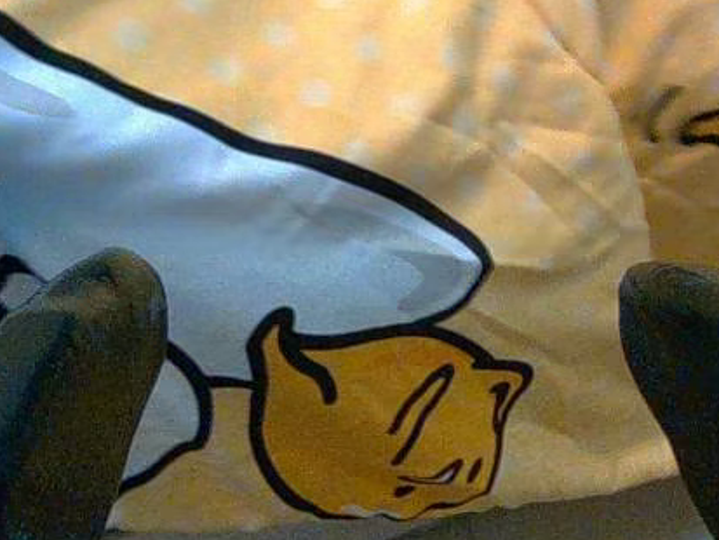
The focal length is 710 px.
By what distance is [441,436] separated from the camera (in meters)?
0.314

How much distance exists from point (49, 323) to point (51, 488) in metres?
0.017

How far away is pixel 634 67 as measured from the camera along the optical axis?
30.6 centimetres

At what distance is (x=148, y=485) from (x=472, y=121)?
0.629 ft

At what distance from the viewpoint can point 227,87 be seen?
0.218 m

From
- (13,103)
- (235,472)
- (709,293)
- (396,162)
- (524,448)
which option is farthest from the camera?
(524,448)

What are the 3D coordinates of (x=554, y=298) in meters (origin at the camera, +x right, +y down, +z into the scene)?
(0.078, 0.011, 0.288)

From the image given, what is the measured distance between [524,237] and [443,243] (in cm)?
3.7

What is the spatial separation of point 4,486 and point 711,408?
2.97 inches

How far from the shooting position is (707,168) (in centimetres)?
35.0

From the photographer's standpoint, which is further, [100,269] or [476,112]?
[476,112]

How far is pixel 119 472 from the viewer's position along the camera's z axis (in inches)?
3.60

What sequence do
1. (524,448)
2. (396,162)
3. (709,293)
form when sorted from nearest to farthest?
(709,293) < (396,162) < (524,448)

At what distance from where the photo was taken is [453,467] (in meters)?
0.332

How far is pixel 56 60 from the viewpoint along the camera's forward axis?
0.195m

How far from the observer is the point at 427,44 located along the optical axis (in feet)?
0.810

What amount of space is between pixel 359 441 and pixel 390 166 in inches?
4.96

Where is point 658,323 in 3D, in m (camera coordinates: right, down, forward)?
(0.039, 0.007, 0.095)

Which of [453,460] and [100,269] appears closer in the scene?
[100,269]

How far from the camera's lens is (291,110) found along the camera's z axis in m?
0.224

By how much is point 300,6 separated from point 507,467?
0.236m

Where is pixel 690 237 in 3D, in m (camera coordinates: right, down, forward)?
(0.177, -0.018, 0.382)
